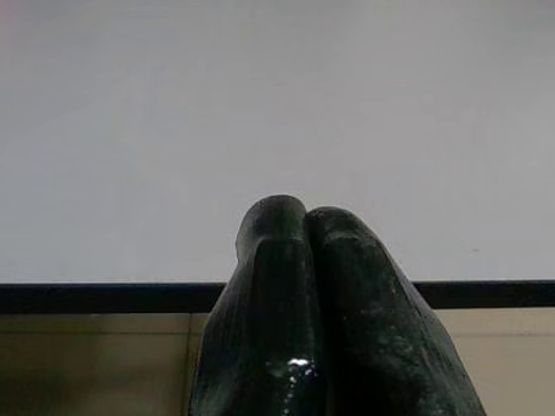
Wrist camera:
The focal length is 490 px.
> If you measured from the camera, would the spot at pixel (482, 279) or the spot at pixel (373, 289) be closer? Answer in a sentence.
I'd say the spot at pixel (373, 289).
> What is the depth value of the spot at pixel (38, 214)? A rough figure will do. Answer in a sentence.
Its depth is about 202 mm.
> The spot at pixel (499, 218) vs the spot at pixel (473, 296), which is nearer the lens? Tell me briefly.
Closer: the spot at pixel (473, 296)
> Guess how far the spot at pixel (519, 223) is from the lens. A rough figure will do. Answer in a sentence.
I'd estimate 228 mm.
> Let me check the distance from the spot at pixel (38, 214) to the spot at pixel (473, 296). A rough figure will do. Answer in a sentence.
They're about 181 mm apart.
